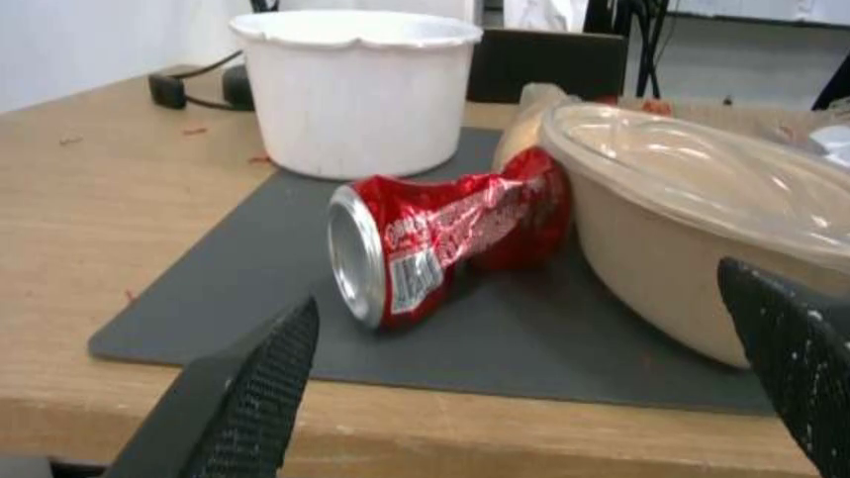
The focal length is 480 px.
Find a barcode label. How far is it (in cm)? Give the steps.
Position in the image: (414, 273)
Edge pixels: (391, 289), (442, 271)
Apparent size = sqrt((442 - 391)**2 + (289 - 271)**2) = 54 px
True size ~ 2.7 cm
Distance = focal length * true size / apparent size = 480 * 2.7 / 54 = 24.0 cm
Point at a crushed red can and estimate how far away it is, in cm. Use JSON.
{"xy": [401, 237], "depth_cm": 23.3}
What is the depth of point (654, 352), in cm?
24.6
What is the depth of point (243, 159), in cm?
45.4
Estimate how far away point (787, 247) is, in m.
0.173
